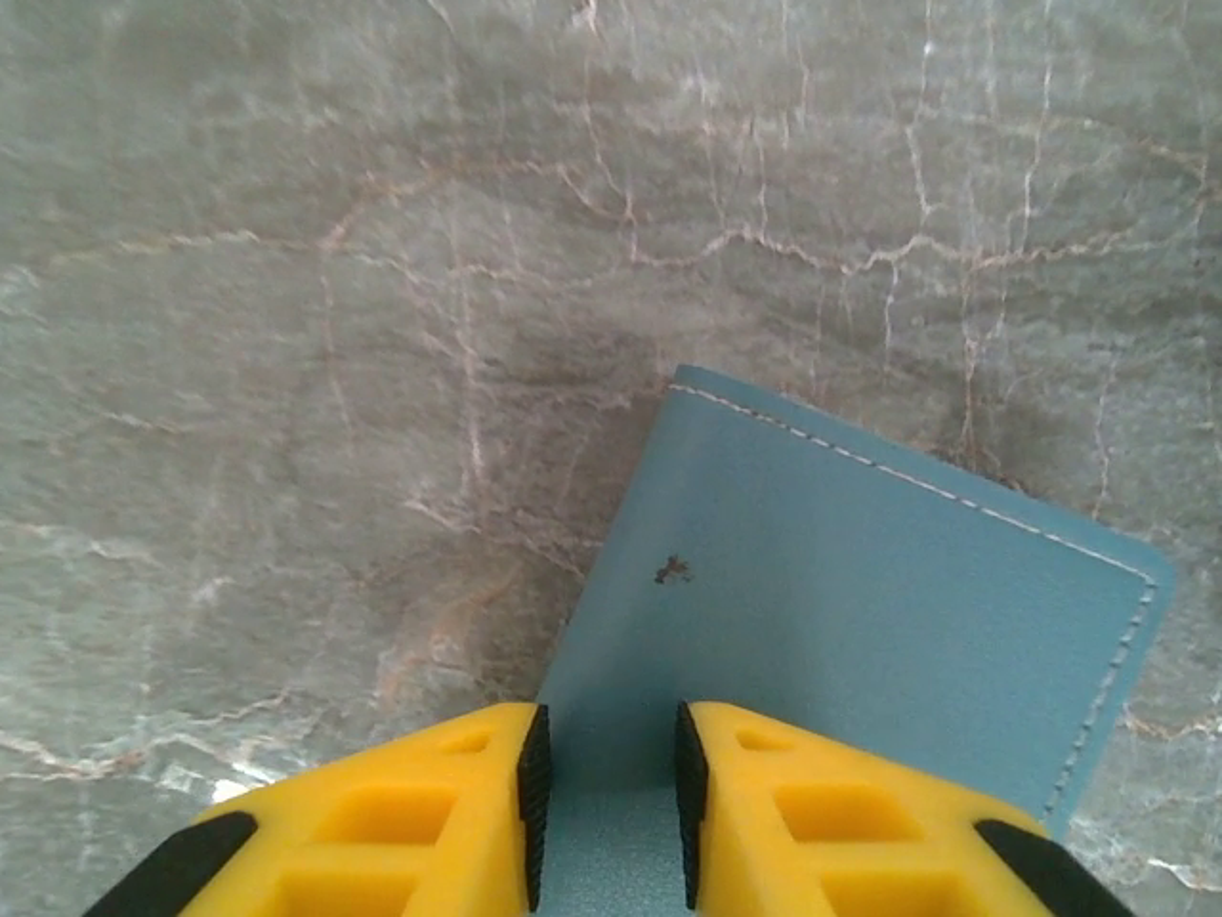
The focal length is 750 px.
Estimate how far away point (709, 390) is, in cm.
8.8
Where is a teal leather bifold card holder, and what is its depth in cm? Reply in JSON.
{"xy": [804, 572], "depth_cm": 8.9}
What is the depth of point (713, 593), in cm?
8.9
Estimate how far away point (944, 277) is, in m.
0.111
